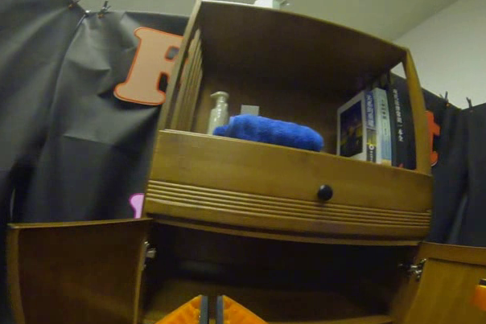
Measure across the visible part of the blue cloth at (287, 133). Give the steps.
True size ≈ 16.7 cm
Endpoints: (227, 124), (322, 139)
Apparent size = √((322 - 227)² + (139 - 124)²) = 96 px
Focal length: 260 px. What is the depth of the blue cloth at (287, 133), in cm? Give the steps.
Depth = focal length · true size / apparent size = 260 · 16.7 / 96 = 45.2 cm
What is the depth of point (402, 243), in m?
0.38
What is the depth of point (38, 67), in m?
0.54
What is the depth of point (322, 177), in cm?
37.2
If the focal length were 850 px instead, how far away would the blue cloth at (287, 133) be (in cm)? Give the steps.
Depth = focal length · true size / apparent size = 850 · 16.7 / 96 = 147.9 cm
